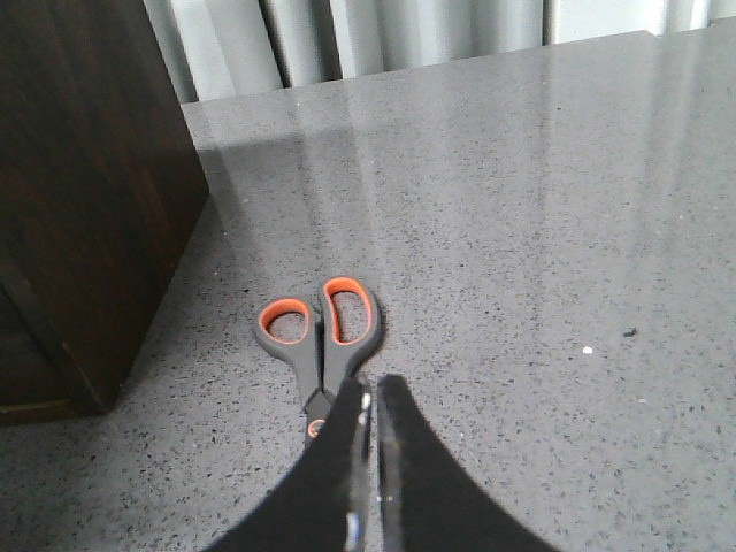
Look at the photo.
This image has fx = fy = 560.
- How far left or right should I steer the arm to line up with the scissors seen at [323, 359]? Answer in mm.
= left: 26
